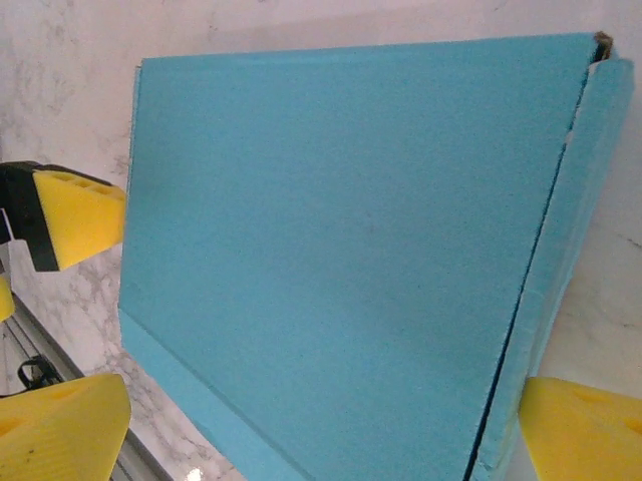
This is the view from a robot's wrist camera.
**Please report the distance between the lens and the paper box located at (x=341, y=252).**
Approximately 11 centimeters.

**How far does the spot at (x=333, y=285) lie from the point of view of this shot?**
12 centimeters.

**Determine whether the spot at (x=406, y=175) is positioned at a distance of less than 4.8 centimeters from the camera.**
no

